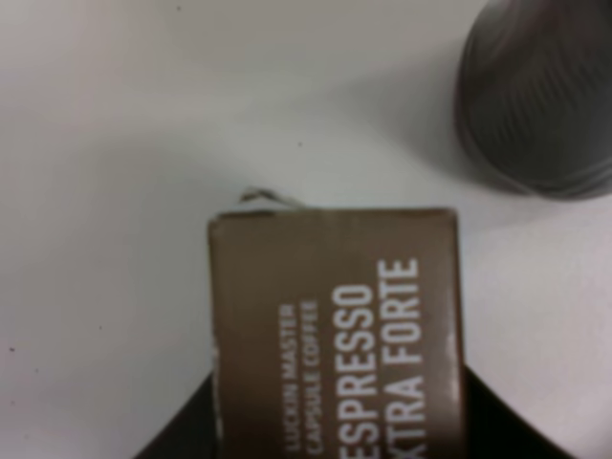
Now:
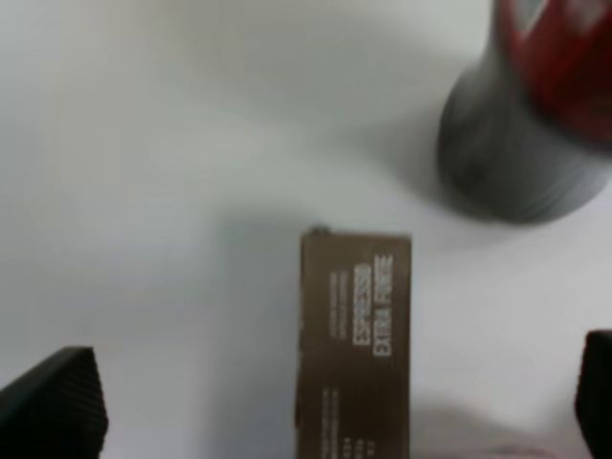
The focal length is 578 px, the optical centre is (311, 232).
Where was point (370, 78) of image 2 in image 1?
[364, 14]
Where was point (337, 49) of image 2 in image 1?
out of view
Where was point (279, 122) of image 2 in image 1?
[250, 76]
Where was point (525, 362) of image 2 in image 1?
[572, 371]
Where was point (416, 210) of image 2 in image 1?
[428, 183]
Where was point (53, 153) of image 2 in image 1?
out of view
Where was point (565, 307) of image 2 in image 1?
out of view
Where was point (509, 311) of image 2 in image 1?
[550, 307]
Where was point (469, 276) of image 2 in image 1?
[498, 265]
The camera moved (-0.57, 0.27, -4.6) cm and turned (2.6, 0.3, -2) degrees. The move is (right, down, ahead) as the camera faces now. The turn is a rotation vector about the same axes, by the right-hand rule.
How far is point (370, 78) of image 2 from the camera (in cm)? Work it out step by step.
Match in image 1: (364, 14)
Lens distortion: small
With the camera's turn undone = (364, 14) rotated by (-2.6, -0.3, 2) degrees = (367, 45)
Parallax in y = 45 - 78 = -33 px
Pixels from centre = 45 - 232 = -187 px
Depth = (focal length * move down - pixels from centre * move ahead) / parallax = (578 * 0.27 - (-187) * (-4.6)) / (-33) = (156.06 - 860.2) / (-33) = -704.14 / (-33) = 21.3 cm
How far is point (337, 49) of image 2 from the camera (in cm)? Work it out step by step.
Match in image 1: out of view, so can't triangulate
Depth ≈ 22.1 cm
